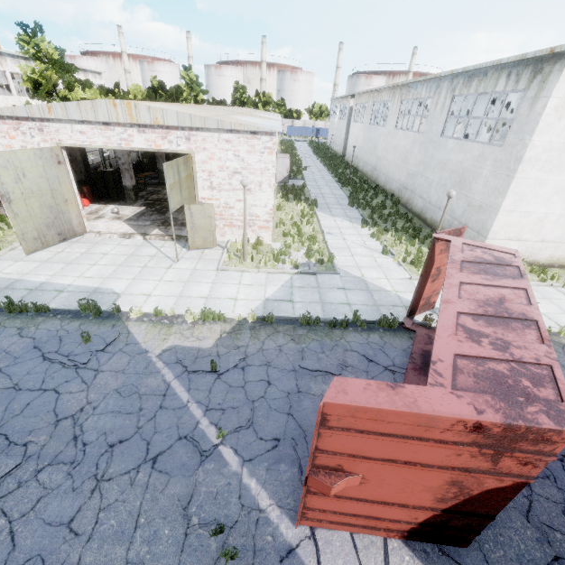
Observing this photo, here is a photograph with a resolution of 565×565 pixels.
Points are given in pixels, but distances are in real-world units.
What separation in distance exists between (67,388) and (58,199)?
382 inches

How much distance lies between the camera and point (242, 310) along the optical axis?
9.61 meters

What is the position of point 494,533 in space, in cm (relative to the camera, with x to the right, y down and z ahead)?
(344, 410, 472)

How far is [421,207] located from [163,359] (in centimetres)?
1828

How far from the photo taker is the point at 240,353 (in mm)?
7896

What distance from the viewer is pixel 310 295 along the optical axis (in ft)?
34.8

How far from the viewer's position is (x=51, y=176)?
12.1m

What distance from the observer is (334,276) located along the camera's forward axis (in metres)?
11.8

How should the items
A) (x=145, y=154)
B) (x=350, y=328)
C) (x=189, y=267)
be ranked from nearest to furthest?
(x=350, y=328)
(x=189, y=267)
(x=145, y=154)

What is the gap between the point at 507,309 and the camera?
4.83 m

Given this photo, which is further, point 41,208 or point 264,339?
point 41,208

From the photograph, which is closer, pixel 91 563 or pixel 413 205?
pixel 91 563

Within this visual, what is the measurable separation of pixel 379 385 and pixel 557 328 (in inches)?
396

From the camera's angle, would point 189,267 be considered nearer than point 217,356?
No

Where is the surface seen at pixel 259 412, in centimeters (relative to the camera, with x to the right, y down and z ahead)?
(-52, 289, 641)

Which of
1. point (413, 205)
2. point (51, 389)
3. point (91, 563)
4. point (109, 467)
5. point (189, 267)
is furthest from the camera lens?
point (413, 205)

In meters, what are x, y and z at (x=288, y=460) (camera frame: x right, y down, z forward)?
(0.11, 3.41, 5.50)

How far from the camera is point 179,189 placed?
1144 centimetres

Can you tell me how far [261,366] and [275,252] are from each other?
6.39 m

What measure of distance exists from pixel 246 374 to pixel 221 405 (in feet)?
3.43

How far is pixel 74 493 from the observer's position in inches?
192

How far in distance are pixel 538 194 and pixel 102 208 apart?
2208 cm

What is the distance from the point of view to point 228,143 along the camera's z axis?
39.9 ft
